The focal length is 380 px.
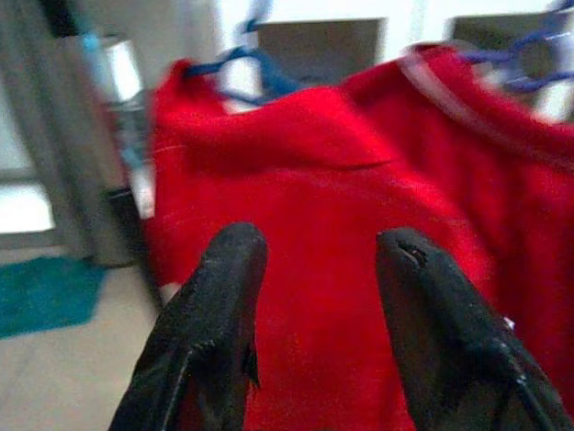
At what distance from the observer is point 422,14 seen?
62.2 centimetres

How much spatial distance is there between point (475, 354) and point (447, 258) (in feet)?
0.071

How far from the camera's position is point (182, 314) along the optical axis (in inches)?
2.53

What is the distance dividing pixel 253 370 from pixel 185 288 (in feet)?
0.084

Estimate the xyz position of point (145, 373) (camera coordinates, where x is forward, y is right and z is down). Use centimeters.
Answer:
(5.7, -2.2, 2.4)

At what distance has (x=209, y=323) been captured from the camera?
0.062 meters

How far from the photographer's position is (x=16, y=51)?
85.5 cm

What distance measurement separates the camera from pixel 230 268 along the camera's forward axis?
0.242 feet

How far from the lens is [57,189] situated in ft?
3.215

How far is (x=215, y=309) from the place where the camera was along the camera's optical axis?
64 mm

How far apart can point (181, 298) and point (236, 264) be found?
13 millimetres

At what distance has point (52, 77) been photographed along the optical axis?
2.850 feet

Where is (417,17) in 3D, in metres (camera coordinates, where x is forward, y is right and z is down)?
(0.626, 0.222, -0.337)

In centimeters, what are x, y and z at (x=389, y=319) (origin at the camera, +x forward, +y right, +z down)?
(9.1, 2.5, 2.5)

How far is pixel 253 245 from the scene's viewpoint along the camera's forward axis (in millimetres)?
86

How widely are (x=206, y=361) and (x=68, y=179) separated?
1.077 meters

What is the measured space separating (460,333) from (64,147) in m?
1.073
